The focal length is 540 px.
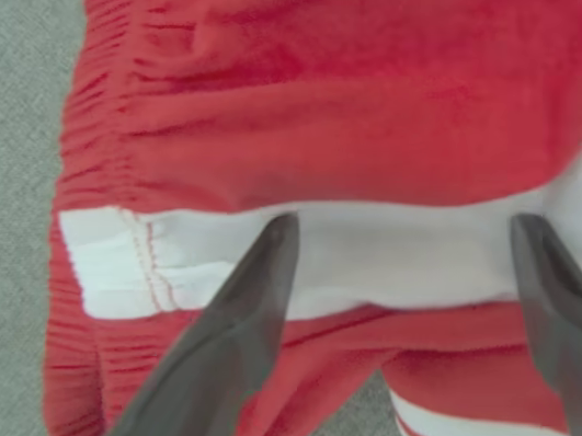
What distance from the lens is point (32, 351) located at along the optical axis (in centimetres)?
16.9

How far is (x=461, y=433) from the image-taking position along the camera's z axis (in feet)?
0.33

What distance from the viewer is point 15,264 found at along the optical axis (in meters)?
0.17

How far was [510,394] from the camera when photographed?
0.316 ft

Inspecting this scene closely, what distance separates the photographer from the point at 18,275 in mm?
174

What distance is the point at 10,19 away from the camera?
190mm
